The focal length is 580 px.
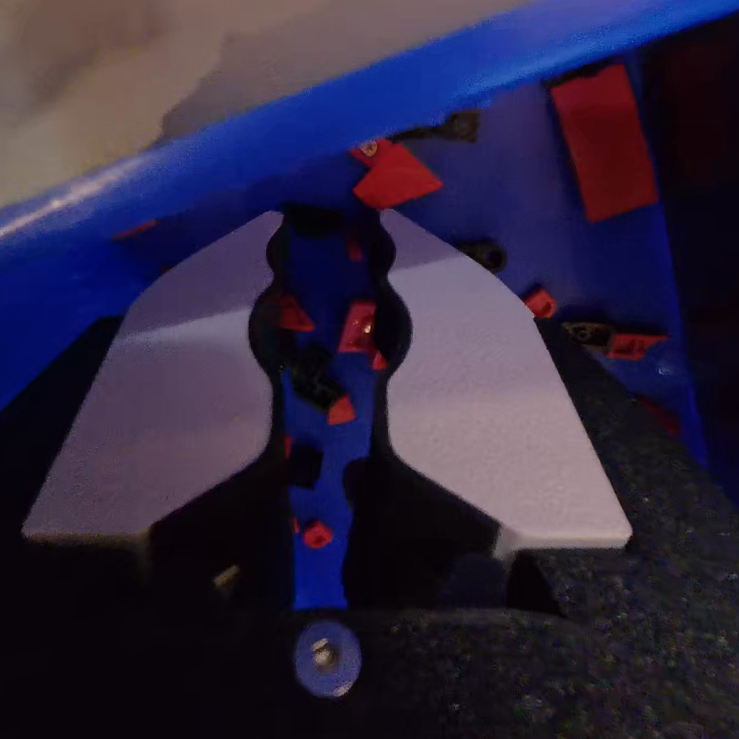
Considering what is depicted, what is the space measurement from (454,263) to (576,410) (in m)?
0.037

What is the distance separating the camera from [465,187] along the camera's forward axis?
0.138 m

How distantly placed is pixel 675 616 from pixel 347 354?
0.359 ft

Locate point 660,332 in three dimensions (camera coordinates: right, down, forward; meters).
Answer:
(0.077, -0.013, 0.161)

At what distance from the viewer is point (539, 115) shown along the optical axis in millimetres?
129

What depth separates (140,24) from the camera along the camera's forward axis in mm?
116

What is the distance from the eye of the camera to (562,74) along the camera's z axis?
122 millimetres

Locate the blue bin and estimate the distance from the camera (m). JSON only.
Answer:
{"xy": [170, 186], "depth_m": 0.051}

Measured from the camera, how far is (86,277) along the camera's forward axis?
0.128m

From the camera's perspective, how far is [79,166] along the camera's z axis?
0.440 feet

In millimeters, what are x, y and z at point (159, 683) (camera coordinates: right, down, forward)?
(-18, 25, 54)

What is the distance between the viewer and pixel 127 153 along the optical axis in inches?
5.23

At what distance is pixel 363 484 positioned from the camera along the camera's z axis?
7.21 inches
